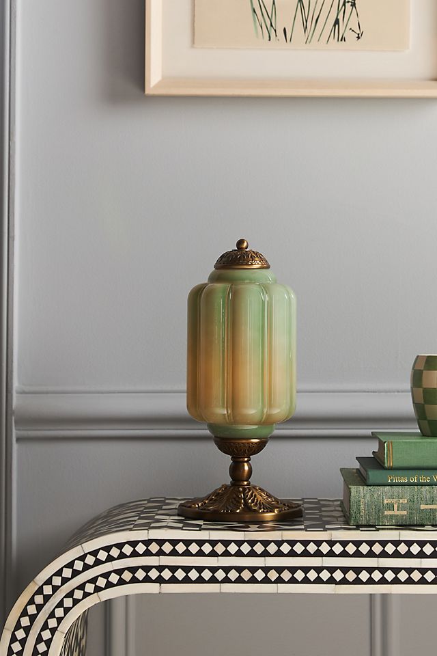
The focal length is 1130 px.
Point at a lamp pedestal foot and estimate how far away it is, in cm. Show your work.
Location: (240, 490)
Edge pixels: (181, 503), (300, 506)
Size in the image = √((300 − 181)² + (506 − 503)²) = 119 px
Real size ≈ 15.2 cm
Depth = focal length × real size / size in the image = 1130 × 15.2 / 119 = 144.3 cm
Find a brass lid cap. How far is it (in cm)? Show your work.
Location: (242, 258)
Edge pixels: (217, 260), (265, 258)
Size in the image = √((265 − 217)² + (260 − 258)²) = 48 px
Real size ≈ 6.2 cm
Depth = focal length × real size / size in the image = 1130 × 6.2 / 48 = 146.0 cm
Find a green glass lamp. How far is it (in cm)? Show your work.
Location: (242, 376)
Edge pixels: (240, 520), (242, 239)
Size in the image = √((242 − 240)² + (520 − 239)²) = 281 px
Real size ≈ 35.6 cm
Depth = focal length × real size / size in the image = 1130 × 35.6 / 281 = 143.2 cm
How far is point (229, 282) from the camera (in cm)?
144.7
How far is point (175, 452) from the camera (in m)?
1.668
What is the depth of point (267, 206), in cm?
168.4
